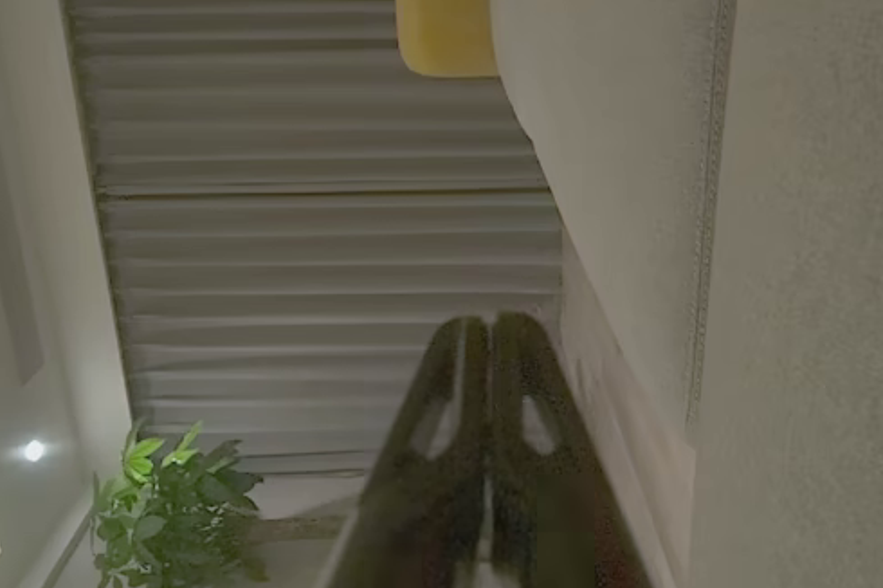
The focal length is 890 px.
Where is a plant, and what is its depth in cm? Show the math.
Location: (170, 504)
Opposite edges: (100, 583), (248, 472)
Apparent span = √((248 - 100)² + (583 - 472)²) = 185 px
Actual span ≈ 74.8 cm
Depth = focal length · actual span / apparent span = 890 · 74.8 / 185 = 359.8 cm
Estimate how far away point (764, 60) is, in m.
0.333
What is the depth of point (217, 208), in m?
3.813
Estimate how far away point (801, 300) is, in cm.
29.0
